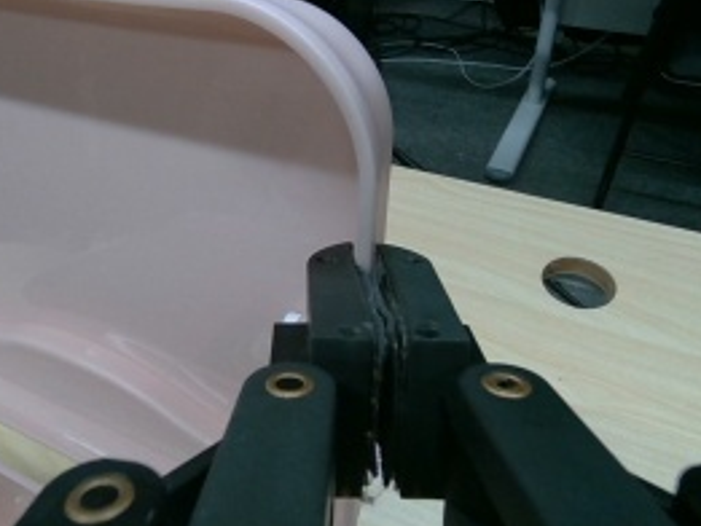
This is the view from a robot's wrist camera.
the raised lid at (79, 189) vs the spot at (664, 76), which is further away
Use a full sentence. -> Of the raised lid at (79, 189) and the spot at (664, 76), the one farther from the camera is the spot at (664, 76).
